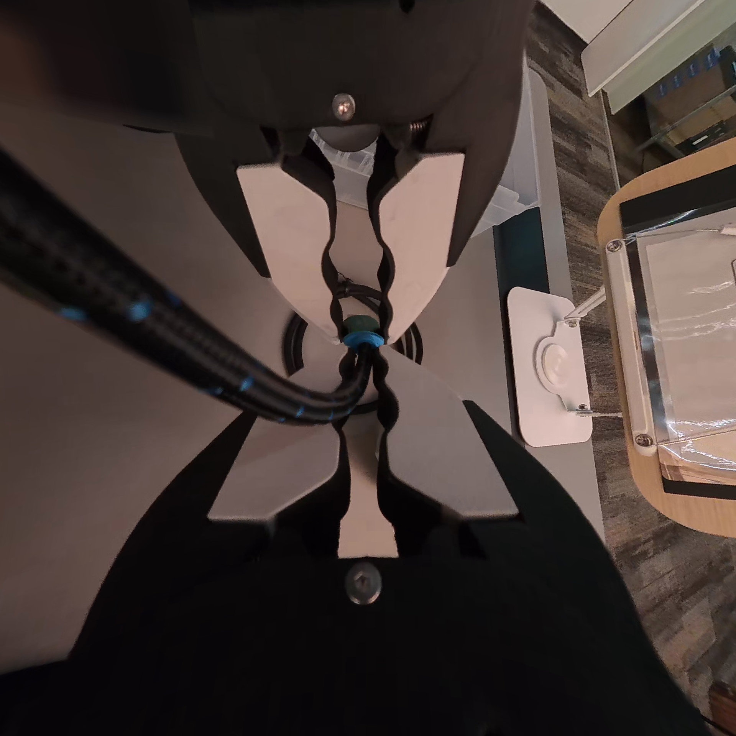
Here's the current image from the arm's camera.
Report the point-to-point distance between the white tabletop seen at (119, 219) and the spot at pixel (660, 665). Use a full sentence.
The direct distance between the white tabletop seen at (119, 219) and the spot at pixel (660, 665) works out to 34.7cm.
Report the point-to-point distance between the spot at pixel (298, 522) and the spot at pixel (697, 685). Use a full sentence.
The direct distance between the spot at pixel (298, 522) and the spot at pixel (697, 685) works out to 315.4cm.
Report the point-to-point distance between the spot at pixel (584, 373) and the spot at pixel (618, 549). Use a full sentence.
The direct distance between the spot at pixel (584, 373) and the spot at pixel (618, 549) works out to 181.3cm.
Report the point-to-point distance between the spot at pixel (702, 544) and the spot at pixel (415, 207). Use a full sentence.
The direct distance between the spot at pixel (702, 544) and the spot at pixel (415, 207) works out to 327.6cm.
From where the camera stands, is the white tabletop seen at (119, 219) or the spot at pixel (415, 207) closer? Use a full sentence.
When the white tabletop seen at (119, 219) and the spot at pixel (415, 207) are compared by distance to the camera, the closer is the spot at pixel (415, 207).
